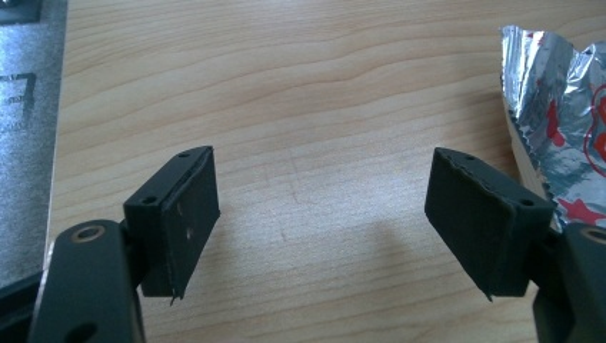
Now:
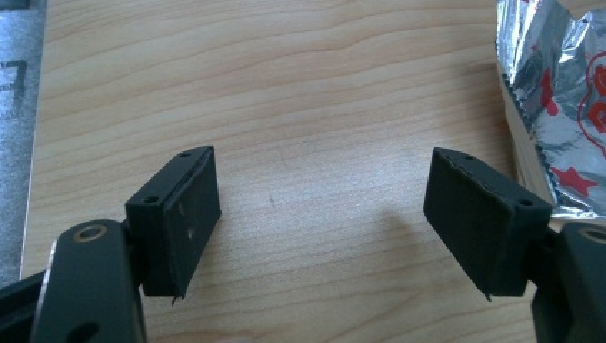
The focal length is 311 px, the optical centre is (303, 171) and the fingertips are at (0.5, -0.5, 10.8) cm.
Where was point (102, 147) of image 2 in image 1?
[118, 181]
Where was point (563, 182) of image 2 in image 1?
[571, 214]
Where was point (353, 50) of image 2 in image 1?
[361, 81]
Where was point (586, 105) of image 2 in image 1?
[592, 135]
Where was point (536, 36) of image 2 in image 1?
[541, 71]
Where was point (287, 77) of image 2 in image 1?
[297, 109]
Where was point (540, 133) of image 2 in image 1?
[547, 164]
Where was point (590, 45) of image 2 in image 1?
[595, 76]
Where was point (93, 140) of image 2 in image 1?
[109, 174]
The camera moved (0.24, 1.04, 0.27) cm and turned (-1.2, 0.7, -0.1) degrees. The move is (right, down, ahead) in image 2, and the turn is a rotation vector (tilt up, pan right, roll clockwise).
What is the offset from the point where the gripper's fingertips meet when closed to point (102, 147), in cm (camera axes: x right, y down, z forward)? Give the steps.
Match in image 1: (118, 181)
Lens distortion: small
Corrected for the turn = (118, 181) rotated by (1.2, -0.7, 0.1) degrees = (113, 174)
Parallax in y = 174 - 147 = 27 px
Pixels from centre = 174 - 171 = 3 px
Depth = (focal length · move down - pixels from centre · move ahead) / parallax = (311 · 1.04 - 3 · 0.27) / 27 = (323.44 - 0.81) / 27 = 322.63 / 27 = 11.9 cm
Right of the camera = (x - centre x) · depth / focal length = (102 - 303) · 11.9 / 311 = -7.7 cm
Down from the camera = (y - centre y) · depth / focal length = (147 - 171) · 11.9 / 311 = -0.9 cm
Offset = (right, down, depth) - fingertips = (-7.7, -0.9, 11.9) - (0.5, -0.5, 10.8) = (-8.2, -0.4, 1.1) cm
Is that point where the fingertips would close? no
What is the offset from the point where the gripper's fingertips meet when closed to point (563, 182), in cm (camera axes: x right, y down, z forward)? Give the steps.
Match in image 1: (571, 214)
Lens distortion: small
Corrected for the turn = (571, 214) rotated by (1.2, -0.7, 0.1) degrees = (564, 207)
Parallax in y = 207 - 182 = 25 px
Pixels from centre = 207 - 171 = 36 px
Depth = (focal length · move down - pixels from centre · move ahead) / parallax = (311 · 1.04 - 36 · 0.27) / 25 = (323.44 - 9.72) / 25 = 313.72 / 25 = 12.5 cm
Right of the camera ≈ 10.6 cm
Down from the camera ≈ 0.4 cm
Offset = (right, down, depth) - fingertips = (10.6, 0.4, 12.5) - (0.5, -0.5, 10.8) = (10.1, 0.9, 1.7) cm
Is that point where the fingertips would close? no
